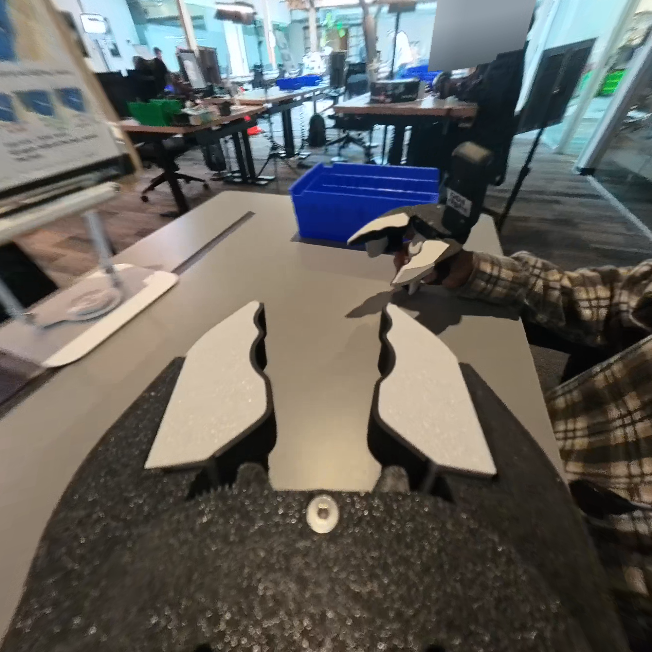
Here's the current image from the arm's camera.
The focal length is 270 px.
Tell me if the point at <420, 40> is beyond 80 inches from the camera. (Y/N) Y
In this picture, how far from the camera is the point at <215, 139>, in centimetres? I'd estimate 221.9 centimetres.
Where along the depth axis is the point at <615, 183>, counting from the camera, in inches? Estimated at 111.8 inches.
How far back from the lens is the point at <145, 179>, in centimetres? It's 338.7 centimetres away.
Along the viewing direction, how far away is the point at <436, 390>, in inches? About 3.2 inches from the camera.
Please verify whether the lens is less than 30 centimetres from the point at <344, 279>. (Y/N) N
